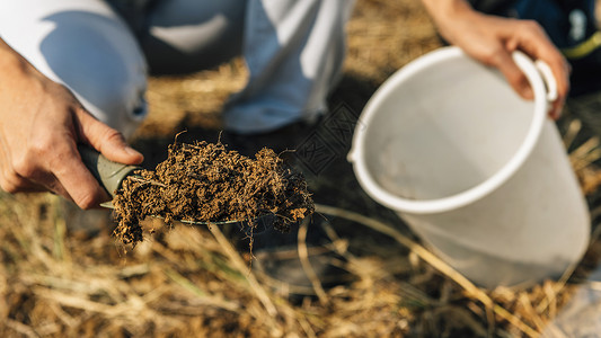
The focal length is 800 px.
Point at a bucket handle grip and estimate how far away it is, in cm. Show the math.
Pixel: (547, 79)
Edge pixels: (540, 60), (555, 99)
Apparent span = √((555 - 540)² + (99 - 60)²) = 42 px
Real span ≈ 4.9 cm
Distance from the camera = focal length · real span / apparent span = 800 · 4.9 / 42 = 93.3 cm
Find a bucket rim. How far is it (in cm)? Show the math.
Pixel: (473, 190)
Edge pixels: (355, 175), (545, 96)
Apparent span = √((545 - 355)² + (175 - 96)²) = 206 px
Real span ≈ 23.3 cm
Distance from the camera = focal length · real span / apparent span = 800 · 23.3 / 206 = 90.5 cm
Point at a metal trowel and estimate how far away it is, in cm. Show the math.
Pixel: (121, 172)
Edge pixels: (80, 154), (265, 229)
Apparent span = √((265 - 80)² + (229 - 154)²) = 200 px
Real span ≈ 18.9 cm
Distance from the camera = focal length · real span / apparent span = 800 · 18.9 / 200 = 75.6 cm
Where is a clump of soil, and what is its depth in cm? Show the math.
Pixel: (212, 190)
Edge pixels: (115, 195), (305, 184)
Apparent span = √((305 - 115)² + (195 - 184)²) = 190 px
Real span ≈ 17.3 cm
Distance from the camera = focal length · real span / apparent span = 800 · 17.3 / 190 = 72.8 cm
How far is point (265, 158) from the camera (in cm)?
73.9
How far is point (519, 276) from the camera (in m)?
0.996
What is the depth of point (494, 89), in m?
1.017
